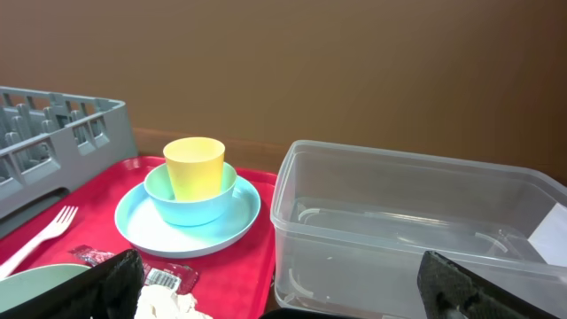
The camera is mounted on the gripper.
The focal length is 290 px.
1. Would the part of the green bowl @ (x=30, y=283) survive a crop that discards the left half of the image? Return JSON.
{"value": "no"}
2. Would a robot be mistaken if it reported that the red wrapper @ (x=175, y=276) appears left of the white fork @ (x=56, y=229) in the camera image? Return JSON.
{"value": "yes"}
3. Imagine a barrier running down the left edge of the frame. Which would be nearer to it sideways, the red wrapper @ (x=175, y=276) or the white fork @ (x=56, y=229)? Return JSON.
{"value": "the white fork"}
